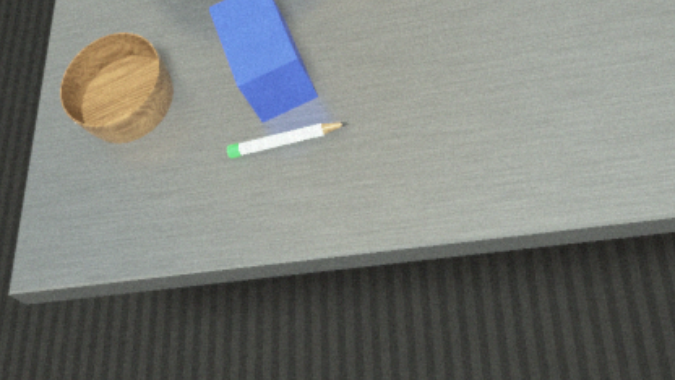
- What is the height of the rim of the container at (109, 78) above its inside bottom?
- 31 mm
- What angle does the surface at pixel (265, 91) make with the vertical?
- 0 degrees
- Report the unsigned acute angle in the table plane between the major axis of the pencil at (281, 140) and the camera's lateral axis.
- 7 degrees
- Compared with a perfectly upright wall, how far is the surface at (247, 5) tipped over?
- 90 degrees
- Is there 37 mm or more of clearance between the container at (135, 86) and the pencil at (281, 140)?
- Yes
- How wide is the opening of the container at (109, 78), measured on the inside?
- 88 mm
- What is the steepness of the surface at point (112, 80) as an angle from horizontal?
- 0 degrees
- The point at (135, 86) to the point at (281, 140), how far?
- 152 mm
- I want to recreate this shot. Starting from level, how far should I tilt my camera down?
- 61 degrees
